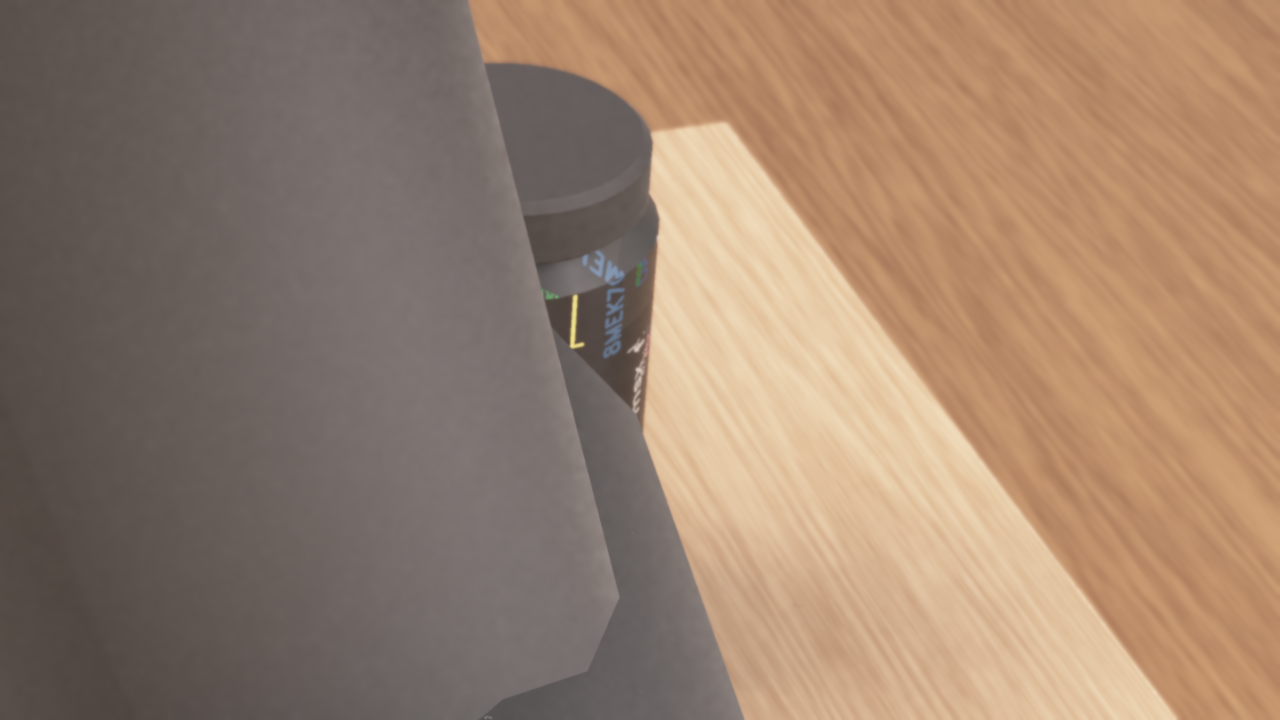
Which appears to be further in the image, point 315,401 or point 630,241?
point 630,241

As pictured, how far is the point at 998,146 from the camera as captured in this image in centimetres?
226.0

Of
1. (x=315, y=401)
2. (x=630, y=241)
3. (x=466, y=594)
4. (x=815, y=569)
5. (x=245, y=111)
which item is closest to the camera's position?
(x=245, y=111)

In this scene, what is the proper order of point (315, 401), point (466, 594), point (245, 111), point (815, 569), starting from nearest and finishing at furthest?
point (245, 111), point (315, 401), point (466, 594), point (815, 569)

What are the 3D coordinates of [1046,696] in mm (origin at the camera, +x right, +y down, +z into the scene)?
(90, 75, 654)

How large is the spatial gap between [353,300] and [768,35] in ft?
6.88

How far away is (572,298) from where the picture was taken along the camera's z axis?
574 mm

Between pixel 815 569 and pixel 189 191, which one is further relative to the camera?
pixel 815 569

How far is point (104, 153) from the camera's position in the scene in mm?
284

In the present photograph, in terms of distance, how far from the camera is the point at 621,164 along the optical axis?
57.6 centimetres

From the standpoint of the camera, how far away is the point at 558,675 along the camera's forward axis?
1.168 feet

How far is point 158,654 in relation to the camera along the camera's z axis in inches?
12.74

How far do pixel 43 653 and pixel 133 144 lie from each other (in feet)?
0.23

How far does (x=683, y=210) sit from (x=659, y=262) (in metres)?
0.03

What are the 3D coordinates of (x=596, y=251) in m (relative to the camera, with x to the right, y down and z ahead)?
(-0.009, -0.021, 0.578)

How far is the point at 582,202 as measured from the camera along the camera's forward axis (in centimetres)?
56.7

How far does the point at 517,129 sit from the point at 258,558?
277 mm

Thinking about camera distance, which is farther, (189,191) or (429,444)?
(429,444)

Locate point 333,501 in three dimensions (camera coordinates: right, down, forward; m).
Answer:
(-0.033, 0.015, 0.318)

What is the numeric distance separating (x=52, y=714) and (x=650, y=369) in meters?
0.42

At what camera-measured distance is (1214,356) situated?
204.4 cm

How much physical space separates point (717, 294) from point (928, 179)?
57.27 inches

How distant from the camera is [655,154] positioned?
0.83 metres
